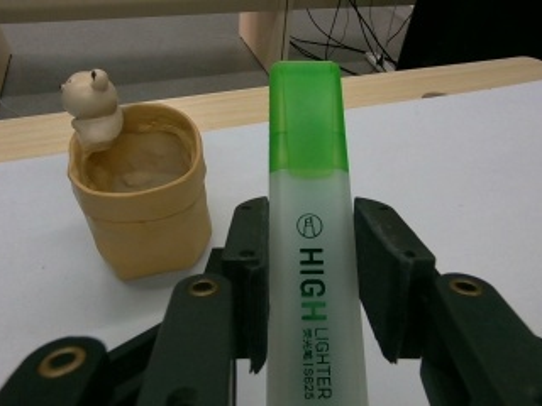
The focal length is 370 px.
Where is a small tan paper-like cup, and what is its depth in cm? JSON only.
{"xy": [138, 181], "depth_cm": 25.2}
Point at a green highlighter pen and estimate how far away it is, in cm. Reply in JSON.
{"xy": [317, 366], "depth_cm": 7.9}
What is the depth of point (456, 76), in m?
0.501
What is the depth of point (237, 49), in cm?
201.5
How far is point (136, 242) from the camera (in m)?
0.188
